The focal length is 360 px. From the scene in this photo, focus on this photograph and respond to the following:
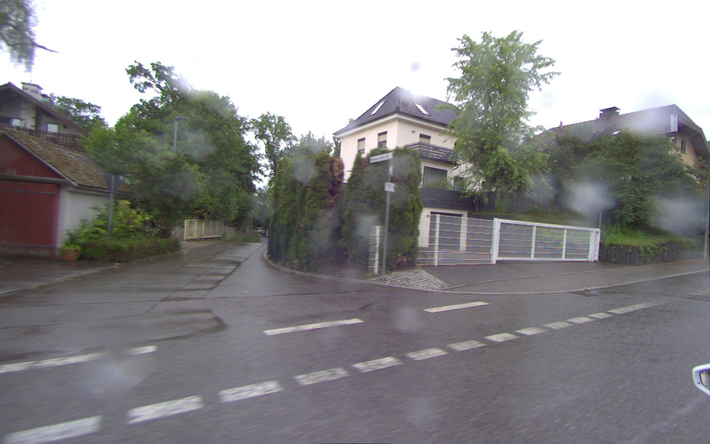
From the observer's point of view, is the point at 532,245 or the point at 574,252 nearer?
the point at 532,245

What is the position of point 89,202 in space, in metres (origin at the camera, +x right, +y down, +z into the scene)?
(-9.65, -0.77, 13.09)

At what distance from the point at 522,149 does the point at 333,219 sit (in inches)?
532

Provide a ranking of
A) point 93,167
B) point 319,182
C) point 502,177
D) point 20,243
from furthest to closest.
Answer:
point 502,177
point 93,167
point 20,243
point 319,182

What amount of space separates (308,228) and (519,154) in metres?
13.8

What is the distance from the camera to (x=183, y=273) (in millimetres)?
9540

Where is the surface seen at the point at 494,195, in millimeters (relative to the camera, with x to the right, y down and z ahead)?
(7900, -1602, 21082)

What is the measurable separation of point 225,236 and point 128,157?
1360 cm

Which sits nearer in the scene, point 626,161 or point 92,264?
point 92,264

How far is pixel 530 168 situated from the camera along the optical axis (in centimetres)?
1910

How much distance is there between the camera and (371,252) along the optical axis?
375 inches

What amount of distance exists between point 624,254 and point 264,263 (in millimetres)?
13886

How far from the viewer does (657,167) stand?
53.0 ft

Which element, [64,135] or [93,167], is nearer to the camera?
[93,167]

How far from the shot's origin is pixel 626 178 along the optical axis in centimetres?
1644

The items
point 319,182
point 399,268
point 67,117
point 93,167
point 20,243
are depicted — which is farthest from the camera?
point 67,117

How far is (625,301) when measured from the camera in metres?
7.54

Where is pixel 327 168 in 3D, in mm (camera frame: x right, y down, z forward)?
(-869, -1564, 10525)

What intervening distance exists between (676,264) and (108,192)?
2129 cm

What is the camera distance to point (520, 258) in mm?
13093

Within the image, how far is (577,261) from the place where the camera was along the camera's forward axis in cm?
1350

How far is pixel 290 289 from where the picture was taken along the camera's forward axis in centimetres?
1080

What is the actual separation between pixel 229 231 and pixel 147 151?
18598 mm
